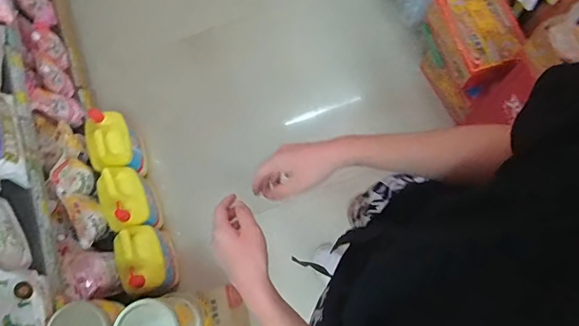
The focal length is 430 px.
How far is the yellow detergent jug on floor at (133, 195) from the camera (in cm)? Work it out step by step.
Endpoints: (98, 199), (158, 199)
Physical size ≈ 19.5 cm
Apparent size = 158 - 98 = 60 px
Distance from the camera = focal length · physical size / apparent size = 430 · 19.5 / 60 = 139.8 cm
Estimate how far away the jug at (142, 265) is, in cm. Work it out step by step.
Endpoints: (145, 225), (145, 294)
Physical size ≈ 22.1 cm
Apparent size = 294 - 225 = 69 px
Distance from the camera = focal length · physical size / apparent size = 430 · 22.1 / 69 = 137.7 cm
